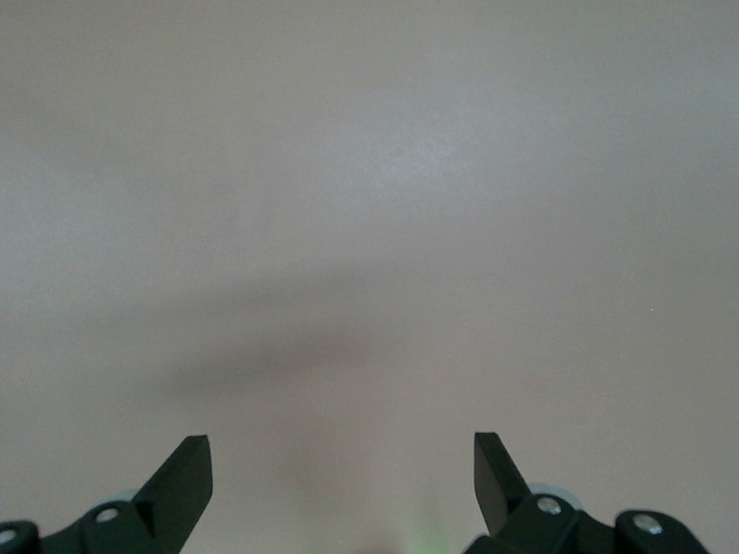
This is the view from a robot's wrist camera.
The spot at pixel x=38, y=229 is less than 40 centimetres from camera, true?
No.
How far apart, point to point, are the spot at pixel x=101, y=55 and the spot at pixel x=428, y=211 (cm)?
47.3 centimetres.
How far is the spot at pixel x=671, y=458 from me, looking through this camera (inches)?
27.0 inches.
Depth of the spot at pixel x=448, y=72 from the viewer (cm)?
58.3 centimetres.
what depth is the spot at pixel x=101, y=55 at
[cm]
57.1 centimetres.
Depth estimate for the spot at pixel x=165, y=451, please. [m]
0.666 metres.
